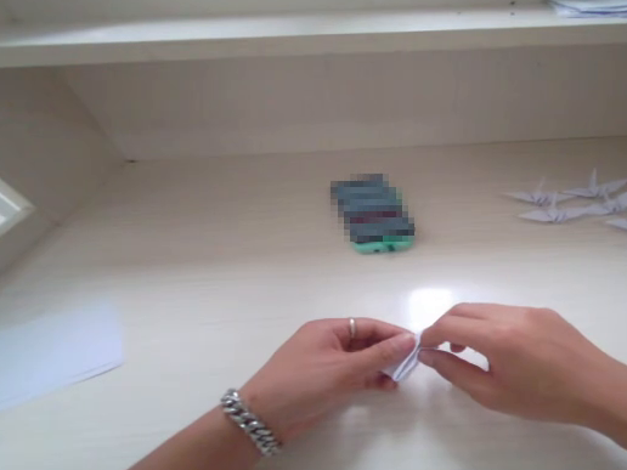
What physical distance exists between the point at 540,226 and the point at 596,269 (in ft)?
0.30

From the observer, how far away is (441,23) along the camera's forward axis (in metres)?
0.37

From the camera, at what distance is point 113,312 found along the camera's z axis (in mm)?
403

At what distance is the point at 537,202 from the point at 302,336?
357mm

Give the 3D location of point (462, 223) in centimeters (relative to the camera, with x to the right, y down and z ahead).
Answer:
(17.8, -1.9, 43.1)

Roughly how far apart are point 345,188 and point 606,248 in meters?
0.32

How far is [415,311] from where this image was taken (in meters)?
0.32

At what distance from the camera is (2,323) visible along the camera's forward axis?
0.42 m

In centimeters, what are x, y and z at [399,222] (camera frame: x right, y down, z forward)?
(9.8, -1.9, 42.3)

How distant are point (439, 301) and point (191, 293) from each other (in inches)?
9.33

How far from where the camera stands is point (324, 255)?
0.43 metres

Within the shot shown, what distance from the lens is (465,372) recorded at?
0.22 metres

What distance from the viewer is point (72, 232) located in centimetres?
53.8

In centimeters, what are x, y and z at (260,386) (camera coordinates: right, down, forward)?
(-2.8, 11.9, 23.5)

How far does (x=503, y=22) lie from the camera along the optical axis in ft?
1.16

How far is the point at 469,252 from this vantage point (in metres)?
0.39

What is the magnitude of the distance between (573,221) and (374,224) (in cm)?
23.5
